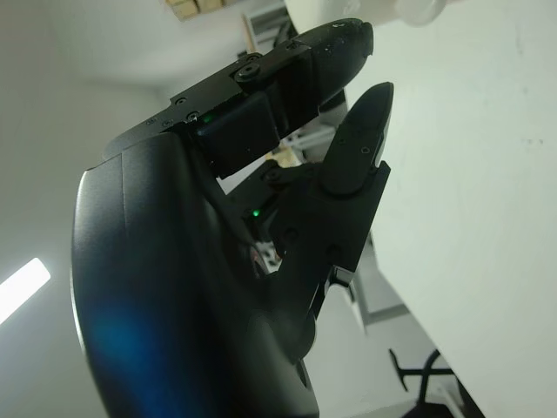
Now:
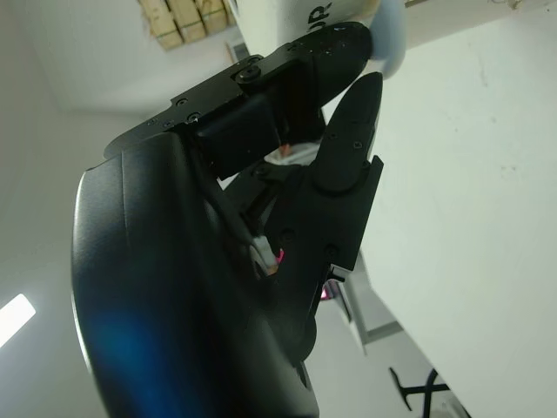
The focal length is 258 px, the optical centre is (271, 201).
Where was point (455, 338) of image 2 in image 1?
[460, 320]
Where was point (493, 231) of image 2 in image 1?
[513, 210]
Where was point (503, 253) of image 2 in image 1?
[521, 234]
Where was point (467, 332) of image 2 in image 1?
[474, 314]
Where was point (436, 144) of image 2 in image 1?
[462, 119]
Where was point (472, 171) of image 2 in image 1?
[497, 146]
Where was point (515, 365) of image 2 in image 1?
[520, 348]
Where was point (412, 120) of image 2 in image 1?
[438, 93]
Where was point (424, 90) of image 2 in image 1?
[454, 59]
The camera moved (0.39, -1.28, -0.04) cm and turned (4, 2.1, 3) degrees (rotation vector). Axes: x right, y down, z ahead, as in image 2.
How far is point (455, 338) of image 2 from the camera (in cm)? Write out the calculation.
In image 1: (460, 320)
Lens distortion: small
Without the rotation = (460, 320) rotated by (-4, -2.1, -3) degrees = (458, 329)
Disparity in y = 329 - 338 = -9 px, too small to triangulate
Depth by eye ~ 34.7 cm
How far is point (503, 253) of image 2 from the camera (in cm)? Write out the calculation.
In image 1: (521, 234)
Lens distortion: small
Without the rotation = (521, 234) rotated by (-4, -2.1, -3) degrees = (507, 238)
Disparity in y = 238 - 253 = -15 px
Pixels from centre = 238 - 201 = 37 px
Depth = (focal length * move down - pixels from centre * move ahead) / disparity = (258 * (-1.28) - 37 * (-0.04)) / (-15) = (-330.24 - (-1.48)) / (-15) = -328.76 / (-15) = 21.9 cm
